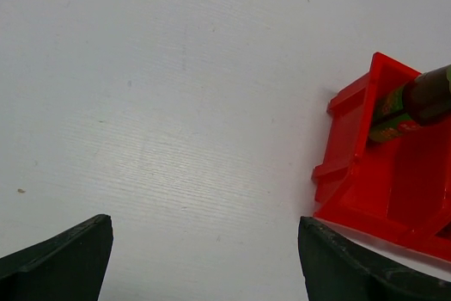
how far is the slim bottle away from the gripper tips
Answer:
28.1 centimetres
